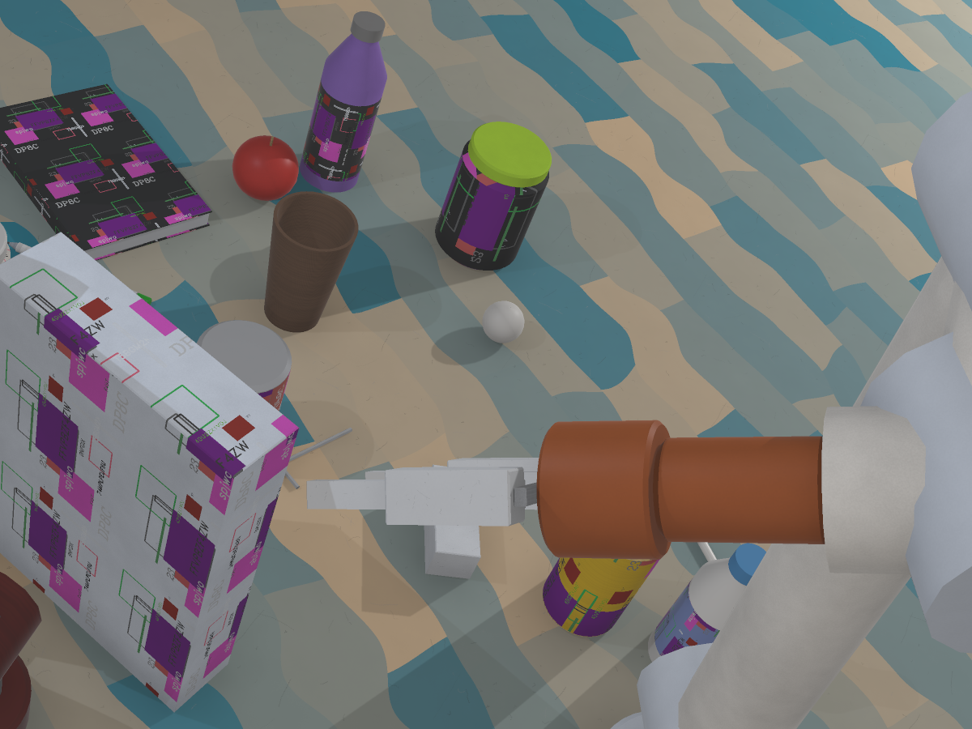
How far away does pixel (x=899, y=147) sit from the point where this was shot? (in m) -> 1.71 metres.
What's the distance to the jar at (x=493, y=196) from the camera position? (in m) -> 1.25 metres.
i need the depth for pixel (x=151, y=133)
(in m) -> 1.32 metres.
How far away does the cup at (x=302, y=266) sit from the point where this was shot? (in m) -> 1.13 metres.
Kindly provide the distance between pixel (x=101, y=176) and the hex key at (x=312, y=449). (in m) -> 0.34 metres.
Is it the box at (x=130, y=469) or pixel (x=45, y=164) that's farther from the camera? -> Pixel (x=45, y=164).
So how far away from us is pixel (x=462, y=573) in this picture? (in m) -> 1.07 metres.
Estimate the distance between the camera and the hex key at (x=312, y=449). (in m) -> 1.12 metres.
